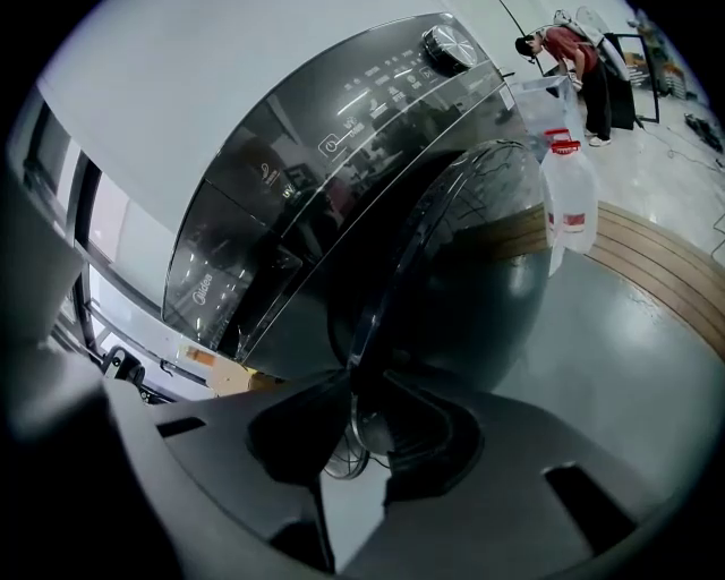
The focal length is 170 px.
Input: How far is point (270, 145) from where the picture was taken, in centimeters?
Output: Around 10.1 centimeters
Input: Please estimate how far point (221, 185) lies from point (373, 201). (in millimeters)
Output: Around 133 millimeters
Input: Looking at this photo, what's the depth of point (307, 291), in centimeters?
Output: Around 17.6 centimeters
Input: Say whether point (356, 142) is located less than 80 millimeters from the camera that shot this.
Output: No
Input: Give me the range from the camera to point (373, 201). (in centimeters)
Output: Around 14.6 centimeters
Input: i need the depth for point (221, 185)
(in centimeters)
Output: Around 10.4 centimeters
